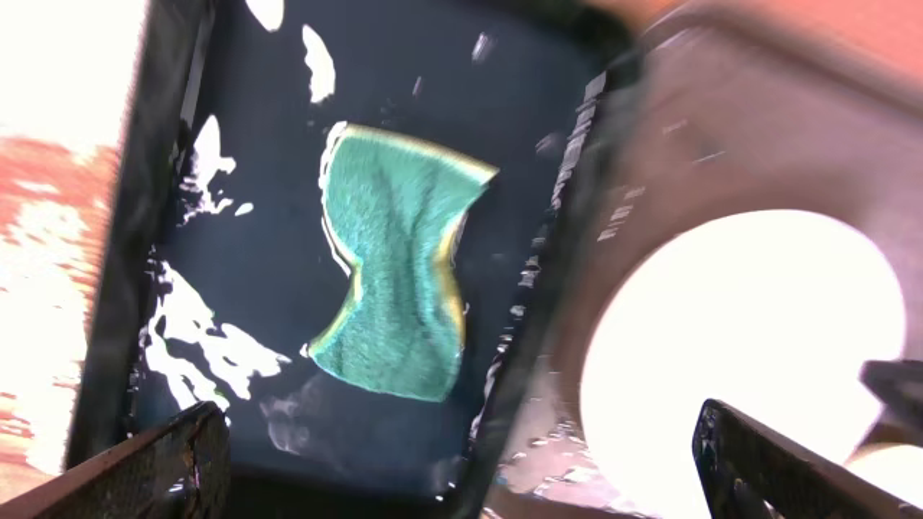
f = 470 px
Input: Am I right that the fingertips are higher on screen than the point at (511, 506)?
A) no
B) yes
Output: B
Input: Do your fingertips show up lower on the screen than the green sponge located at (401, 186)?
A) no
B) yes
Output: B
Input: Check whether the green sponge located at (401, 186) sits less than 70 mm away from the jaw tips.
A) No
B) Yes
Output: A
